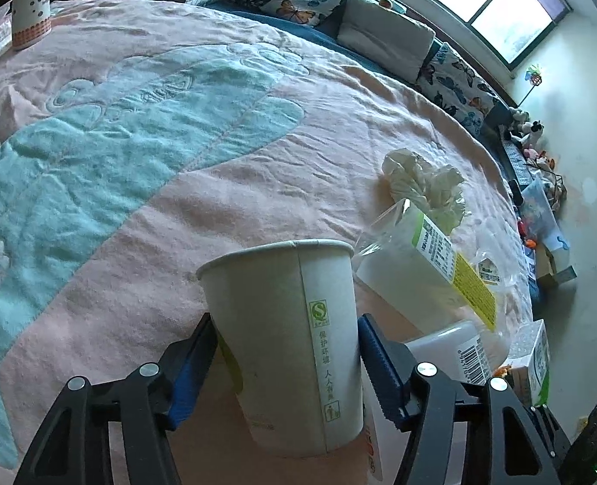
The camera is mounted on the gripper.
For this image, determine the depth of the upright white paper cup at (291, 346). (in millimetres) about 85 millimetres
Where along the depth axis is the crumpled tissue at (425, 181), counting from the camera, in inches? about 8.4 inches
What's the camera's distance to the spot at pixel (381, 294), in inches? about 7.0 inches
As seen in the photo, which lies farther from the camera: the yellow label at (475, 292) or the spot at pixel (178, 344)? the yellow label at (475, 292)
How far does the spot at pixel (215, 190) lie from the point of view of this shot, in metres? about 0.168 metres
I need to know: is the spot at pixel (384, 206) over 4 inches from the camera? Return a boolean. true
